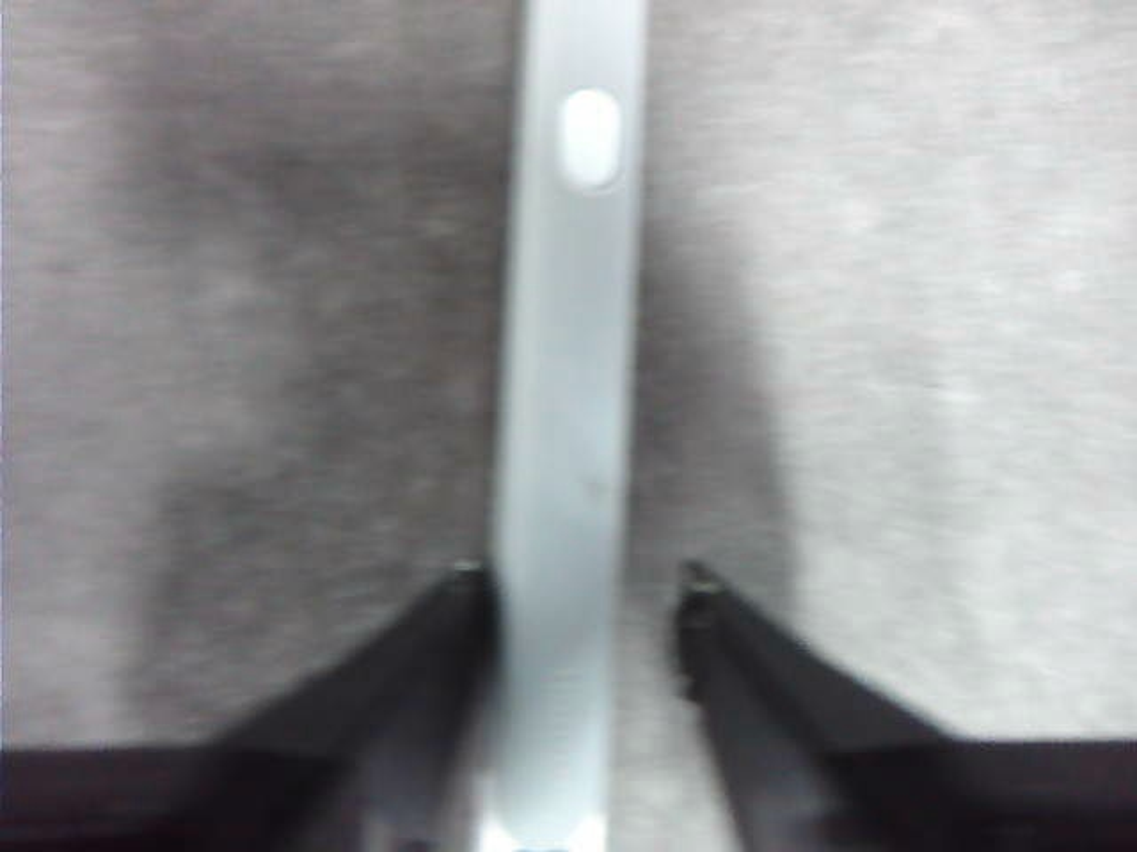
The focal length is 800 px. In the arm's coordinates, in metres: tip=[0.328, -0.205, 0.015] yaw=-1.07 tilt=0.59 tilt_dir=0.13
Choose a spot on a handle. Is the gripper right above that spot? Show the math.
Handle: pixel (569, 444)
Going straight down, the gripper lands at: (581, 590)
Offset right in the picture ≈ -0.007 m
Offset up in the picture ≈ 0.021 m
Picture right, in the arm's axes = (cos(yaw), sin(yaw)) = (cos(-1.07), sin(-1.07)) = (0.480, -0.877)
Picture up, in the arm's axes = (-sin(yaw), cos(yaw)) = (0.877, 0.480)
Move = offset right × picture right + offset up × picture up = -0.007 × (0.480, -0.877) + 0.021 × (0.877, 0.480) = (0.015, 0.016) m
New position = tip + move = (0.328, -0.205) + (0.015, 0.016) = (0.343, -0.189) m
Length of the move = √(0.015² + 0.016²) = 0.022 m
Lined up (within 0.02 m)? 0.022 ≥ 0.02, so no
